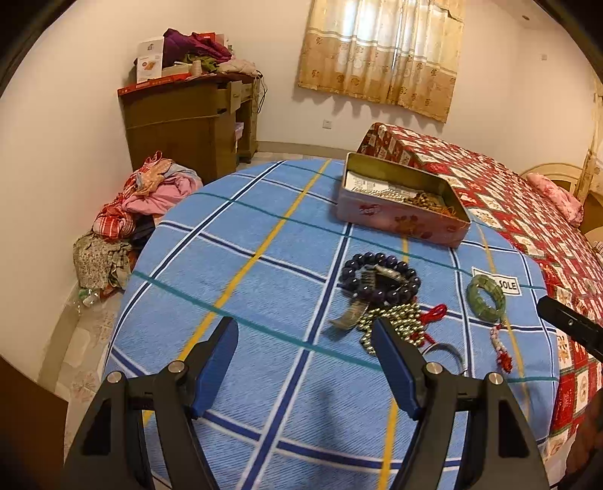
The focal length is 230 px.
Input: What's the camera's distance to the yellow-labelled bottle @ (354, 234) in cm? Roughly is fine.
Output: yellow-labelled bottle not found
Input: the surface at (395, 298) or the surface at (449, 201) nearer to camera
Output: the surface at (395, 298)
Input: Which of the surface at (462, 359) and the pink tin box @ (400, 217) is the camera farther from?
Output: the pink tin box @ (400, 217)
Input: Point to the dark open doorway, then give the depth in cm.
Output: dark open doorway not found
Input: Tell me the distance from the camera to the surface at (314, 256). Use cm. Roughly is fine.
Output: 25 cm
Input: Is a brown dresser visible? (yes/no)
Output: yes
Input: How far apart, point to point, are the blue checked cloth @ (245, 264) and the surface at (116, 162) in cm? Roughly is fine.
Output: 125 cm
